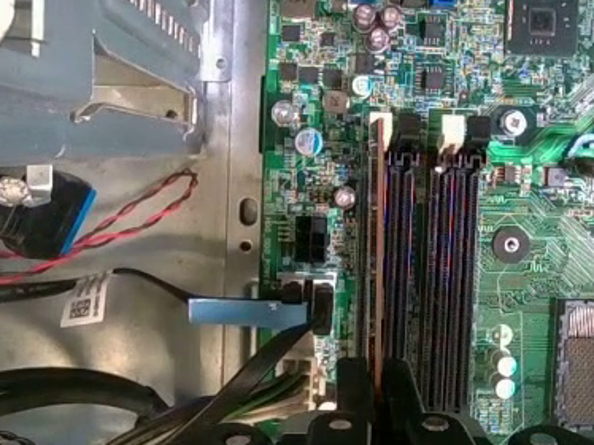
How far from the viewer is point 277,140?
197 millimetres

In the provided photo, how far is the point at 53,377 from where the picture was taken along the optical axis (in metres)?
0.178

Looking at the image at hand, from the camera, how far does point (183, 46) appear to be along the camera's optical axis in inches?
6.54

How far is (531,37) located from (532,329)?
0.094 m

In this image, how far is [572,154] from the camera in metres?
0.195

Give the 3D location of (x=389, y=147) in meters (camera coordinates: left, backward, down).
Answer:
(-0.028, -0.184, -0.022)

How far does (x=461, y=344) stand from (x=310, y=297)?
51mm

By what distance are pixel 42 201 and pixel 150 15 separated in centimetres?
5.1

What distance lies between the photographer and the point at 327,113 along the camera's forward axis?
19.6cm

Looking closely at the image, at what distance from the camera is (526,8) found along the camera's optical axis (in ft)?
0.625

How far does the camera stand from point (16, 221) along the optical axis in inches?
5.99

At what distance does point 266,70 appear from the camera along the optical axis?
19.5cm

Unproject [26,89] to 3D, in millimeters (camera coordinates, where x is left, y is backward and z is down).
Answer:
(31, -73, -15)

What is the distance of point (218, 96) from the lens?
0.205 meters

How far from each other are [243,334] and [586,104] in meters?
0.135

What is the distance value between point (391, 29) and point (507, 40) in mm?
37

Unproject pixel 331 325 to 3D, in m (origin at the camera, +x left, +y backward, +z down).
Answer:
(-0.010, -0.187, 0.030)

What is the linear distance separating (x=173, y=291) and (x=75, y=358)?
0.147 ft
